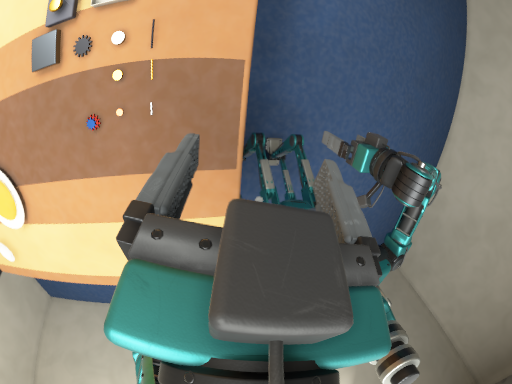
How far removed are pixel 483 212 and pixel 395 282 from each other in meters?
1.835

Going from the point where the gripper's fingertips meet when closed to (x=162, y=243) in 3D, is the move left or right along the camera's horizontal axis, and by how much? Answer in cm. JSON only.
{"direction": "left", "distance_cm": 3.5}

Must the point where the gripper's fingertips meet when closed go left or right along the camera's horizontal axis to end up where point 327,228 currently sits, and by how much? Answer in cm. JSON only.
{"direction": "right", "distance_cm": 1.6}

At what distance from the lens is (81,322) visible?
159.7cm

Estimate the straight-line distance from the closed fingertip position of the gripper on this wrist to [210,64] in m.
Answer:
0.430

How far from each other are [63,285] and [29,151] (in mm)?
2493

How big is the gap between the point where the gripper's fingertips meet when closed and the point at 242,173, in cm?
135.6

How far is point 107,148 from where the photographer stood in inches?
18.74

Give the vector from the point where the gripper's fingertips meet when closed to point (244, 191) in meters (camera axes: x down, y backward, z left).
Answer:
(0.020, -1.437, 0.092)

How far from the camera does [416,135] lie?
70.19 inches

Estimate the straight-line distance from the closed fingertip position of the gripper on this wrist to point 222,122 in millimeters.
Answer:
427

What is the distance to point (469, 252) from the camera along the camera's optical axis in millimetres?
1653

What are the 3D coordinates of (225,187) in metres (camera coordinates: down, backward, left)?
(-0.014, -0.653, 0.097)

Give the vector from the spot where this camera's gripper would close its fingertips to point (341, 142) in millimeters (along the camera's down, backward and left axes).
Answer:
(-73, -217, -163)

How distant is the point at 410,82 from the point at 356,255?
2.236 m

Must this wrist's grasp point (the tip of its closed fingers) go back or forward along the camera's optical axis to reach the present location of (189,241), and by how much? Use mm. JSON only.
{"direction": "back", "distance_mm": 89}

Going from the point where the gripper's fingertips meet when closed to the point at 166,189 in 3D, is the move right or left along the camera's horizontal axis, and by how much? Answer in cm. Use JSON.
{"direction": "left", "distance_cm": 4.8}

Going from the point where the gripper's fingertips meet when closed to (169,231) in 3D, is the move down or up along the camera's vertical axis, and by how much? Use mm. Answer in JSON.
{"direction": "down", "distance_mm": 38}

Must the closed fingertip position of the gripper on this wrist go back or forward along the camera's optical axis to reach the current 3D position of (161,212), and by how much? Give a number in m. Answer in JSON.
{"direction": "back", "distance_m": 0.068}

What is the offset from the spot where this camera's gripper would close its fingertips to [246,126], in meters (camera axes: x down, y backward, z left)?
(-0.407, -1.163, 0.066)
